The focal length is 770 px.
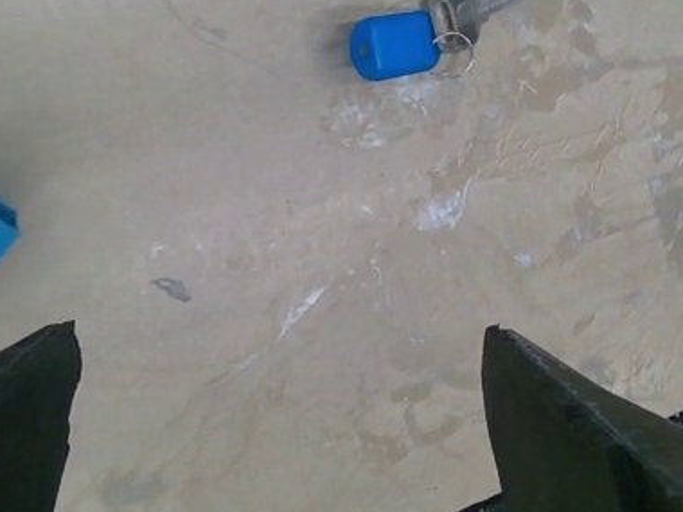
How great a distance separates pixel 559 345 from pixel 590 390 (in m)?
0.253

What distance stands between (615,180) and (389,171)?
4.46 inches

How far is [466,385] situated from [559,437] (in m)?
0.238

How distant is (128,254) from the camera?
0.265 meters

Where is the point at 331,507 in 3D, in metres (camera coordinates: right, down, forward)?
(-0.004, 0.104, 0.327)

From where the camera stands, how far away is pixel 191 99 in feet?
0.855

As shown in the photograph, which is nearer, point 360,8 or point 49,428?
point 49,428

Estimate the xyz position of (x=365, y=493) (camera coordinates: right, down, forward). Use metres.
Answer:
(0.010, 0.100, 0.332)

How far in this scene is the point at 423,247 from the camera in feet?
1.027

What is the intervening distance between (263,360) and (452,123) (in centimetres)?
11.8

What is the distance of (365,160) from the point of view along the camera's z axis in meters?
0.293

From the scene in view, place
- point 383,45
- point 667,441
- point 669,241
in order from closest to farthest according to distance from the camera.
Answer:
point 667,441
point 383,45
point 669,241

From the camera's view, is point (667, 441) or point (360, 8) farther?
point (360, 8)

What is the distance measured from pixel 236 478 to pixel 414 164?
141 mm

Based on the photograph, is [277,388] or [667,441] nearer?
[667,441]

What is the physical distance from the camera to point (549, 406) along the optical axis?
0.110 meters

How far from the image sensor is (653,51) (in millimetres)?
335

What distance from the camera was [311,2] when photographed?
0.268 m

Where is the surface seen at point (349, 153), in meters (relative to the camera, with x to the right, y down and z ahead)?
(0.003, -0.039, 0.289)

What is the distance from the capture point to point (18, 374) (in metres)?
0.116

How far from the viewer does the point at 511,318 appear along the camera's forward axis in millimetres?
341

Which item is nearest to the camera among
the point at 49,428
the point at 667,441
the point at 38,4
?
the point at 667,441
